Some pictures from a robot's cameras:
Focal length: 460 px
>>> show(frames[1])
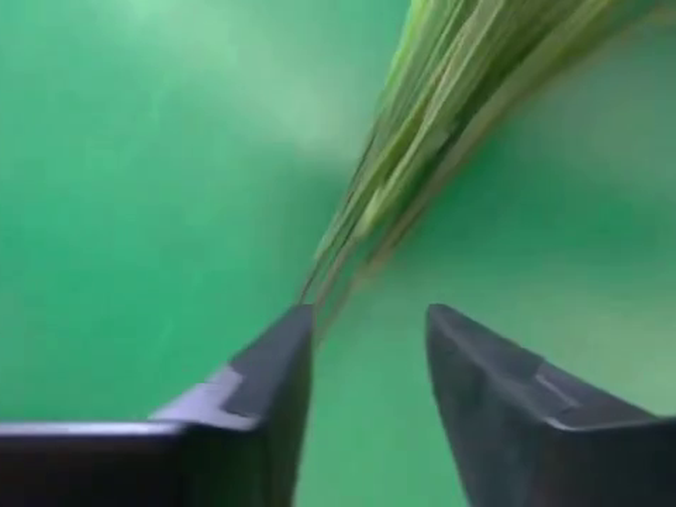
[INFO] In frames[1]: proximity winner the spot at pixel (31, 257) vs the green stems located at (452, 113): green stems located at (452, 113)
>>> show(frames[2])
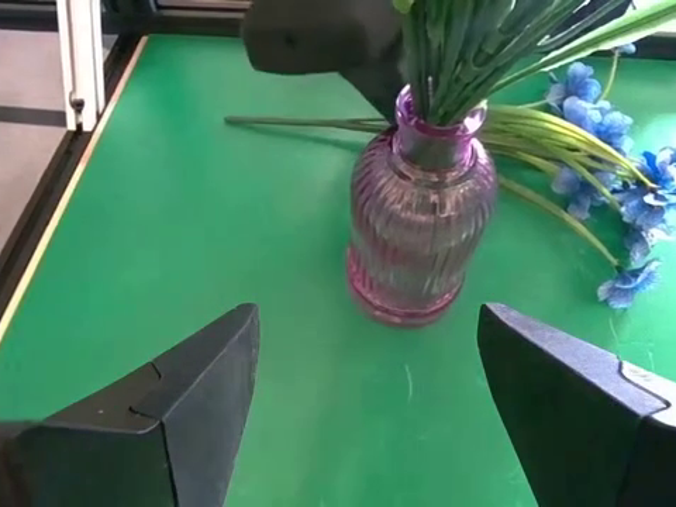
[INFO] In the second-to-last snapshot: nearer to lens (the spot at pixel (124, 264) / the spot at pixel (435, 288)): spot at pixel (435, 288)
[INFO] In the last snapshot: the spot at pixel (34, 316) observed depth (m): 0.257
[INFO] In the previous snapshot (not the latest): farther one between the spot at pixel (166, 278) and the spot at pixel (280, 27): spot at pixel (166, 278)
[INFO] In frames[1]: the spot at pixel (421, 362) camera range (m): 0.174
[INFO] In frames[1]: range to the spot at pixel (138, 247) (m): 0.198
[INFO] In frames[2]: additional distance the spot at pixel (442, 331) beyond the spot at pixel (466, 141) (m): 0.087
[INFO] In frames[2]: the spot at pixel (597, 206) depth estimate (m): 0.274
